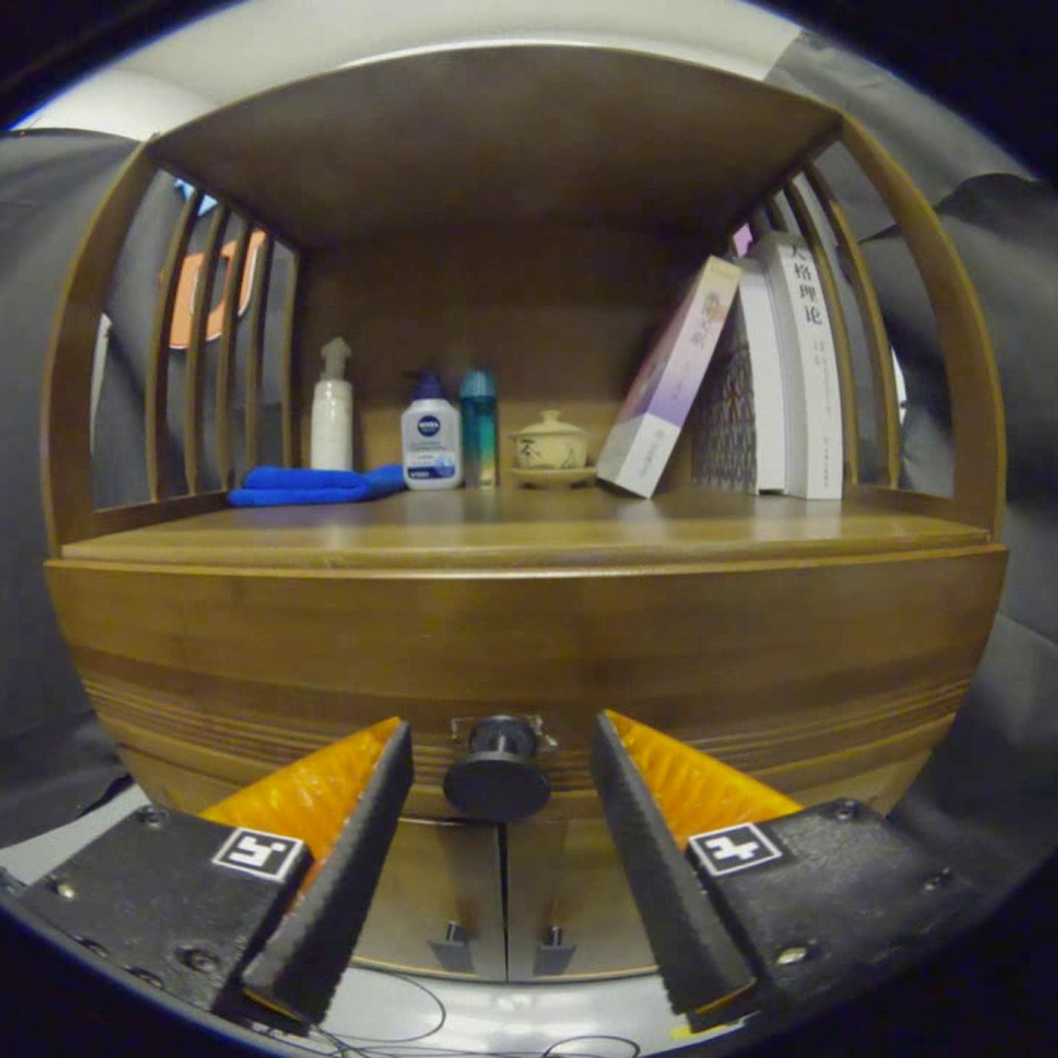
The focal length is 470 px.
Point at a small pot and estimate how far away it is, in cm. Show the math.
Location: (551, 443)
Edge pixels: (510, 439), (585, 439)
Span in pixels = 585 − 510 = 75 px
Actual span ≈ 7.0 cm
Distance = focal length × actual span ÷ span in pixels = 470 × 7.0 ÷ 75 = 43.9 cm
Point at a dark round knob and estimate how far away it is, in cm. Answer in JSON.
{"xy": [492, 781], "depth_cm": 12.8}
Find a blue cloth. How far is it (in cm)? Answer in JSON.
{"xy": [276, 487], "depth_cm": 38.2}
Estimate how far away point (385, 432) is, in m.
0.51
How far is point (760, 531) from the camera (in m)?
0.19
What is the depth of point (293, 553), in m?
0.18
